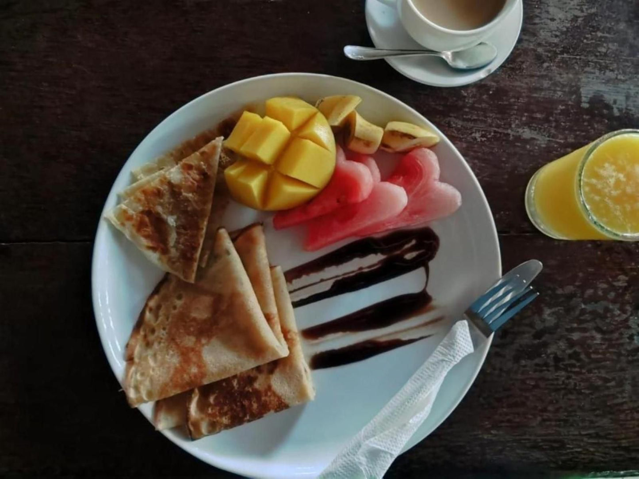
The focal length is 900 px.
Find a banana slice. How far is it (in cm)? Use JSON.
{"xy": [406, 137], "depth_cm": 67.2}
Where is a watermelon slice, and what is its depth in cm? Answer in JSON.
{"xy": [357, 216], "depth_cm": 67.9}
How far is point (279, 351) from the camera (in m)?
0.660
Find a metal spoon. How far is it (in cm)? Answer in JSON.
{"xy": [450, 57], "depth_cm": 67.9}
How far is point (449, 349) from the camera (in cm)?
66.3
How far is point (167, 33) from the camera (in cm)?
69.9
